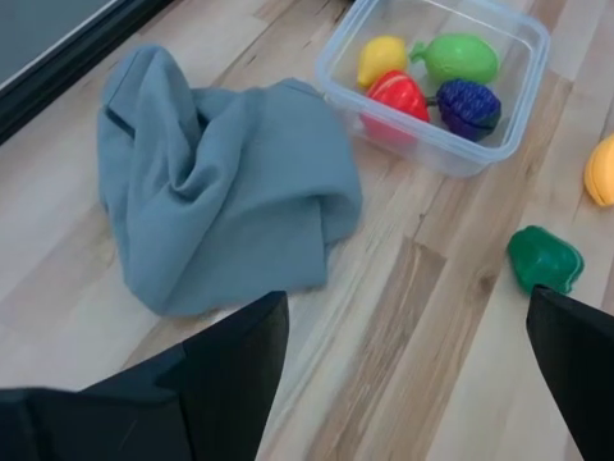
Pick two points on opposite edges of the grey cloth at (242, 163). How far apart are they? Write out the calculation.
Physical size ≈ 18.4 cm
Edge pixels: (101, 196), (347, 139)
Apparent size = √((347 - 101)² + (196 - 139)²) = 253 px
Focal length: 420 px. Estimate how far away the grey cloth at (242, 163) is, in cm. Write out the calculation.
Distance = focal length × physical size / apparent size = 420 × 18.4 / 253 = 30.5 cm
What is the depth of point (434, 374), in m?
0.303
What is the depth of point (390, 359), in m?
0.303
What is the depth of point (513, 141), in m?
0.312
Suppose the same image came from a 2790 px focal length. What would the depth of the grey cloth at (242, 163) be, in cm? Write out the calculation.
Distance = focal length × physical size / apparent size = 2790 × 18.4 / 253 = 202.9 cm
